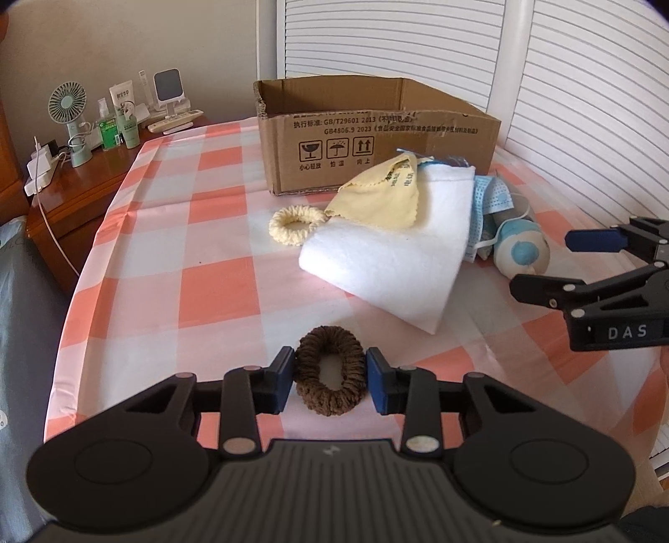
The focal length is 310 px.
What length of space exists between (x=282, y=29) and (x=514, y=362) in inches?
41.29

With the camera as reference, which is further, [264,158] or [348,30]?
[348,30]

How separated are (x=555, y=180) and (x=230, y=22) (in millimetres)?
958

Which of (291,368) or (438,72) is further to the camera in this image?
(438,72)

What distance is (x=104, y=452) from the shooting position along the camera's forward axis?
4.5 centimetres

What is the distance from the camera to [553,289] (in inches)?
5.31

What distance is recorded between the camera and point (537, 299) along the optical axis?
0.146 metres

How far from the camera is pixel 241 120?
17.27 inches

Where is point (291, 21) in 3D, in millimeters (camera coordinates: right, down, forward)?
(-120, -783, 696)

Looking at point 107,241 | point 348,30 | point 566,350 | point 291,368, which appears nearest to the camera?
point 291,368

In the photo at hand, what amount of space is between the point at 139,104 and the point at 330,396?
0.926 m

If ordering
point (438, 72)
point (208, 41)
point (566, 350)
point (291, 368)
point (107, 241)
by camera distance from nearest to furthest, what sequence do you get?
point (291, 368)
point (566, 350)
point (107, 241)
point (438, 72)
point (208, 41)

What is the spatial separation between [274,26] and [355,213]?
0.961m

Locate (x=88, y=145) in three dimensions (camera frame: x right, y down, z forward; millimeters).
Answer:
(-569, -313, 513)

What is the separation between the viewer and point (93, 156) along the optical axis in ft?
1.726

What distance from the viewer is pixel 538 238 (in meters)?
0.180

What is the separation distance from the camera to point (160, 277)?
20.2 cm

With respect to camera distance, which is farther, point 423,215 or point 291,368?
point 423,215

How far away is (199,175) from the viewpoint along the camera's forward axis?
30.9 cm

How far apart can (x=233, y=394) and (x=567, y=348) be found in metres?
0.207

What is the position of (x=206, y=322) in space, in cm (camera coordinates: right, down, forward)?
(-7.6, 2.6, 17.9)

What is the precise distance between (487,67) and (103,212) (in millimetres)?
750

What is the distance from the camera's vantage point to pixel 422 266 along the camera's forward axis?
168 mm
